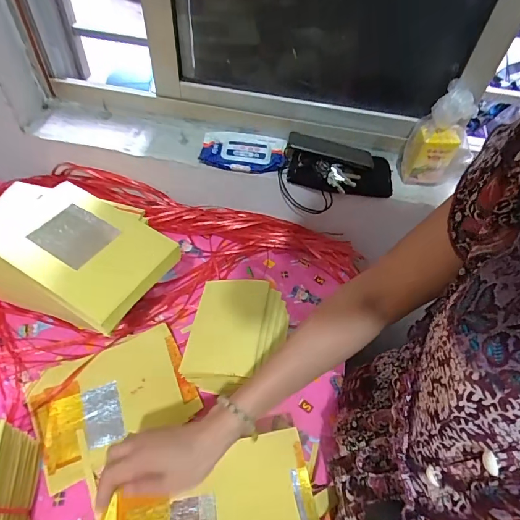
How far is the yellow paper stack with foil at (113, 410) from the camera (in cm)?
59.5
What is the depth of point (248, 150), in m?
0.759
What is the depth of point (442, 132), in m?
0.650
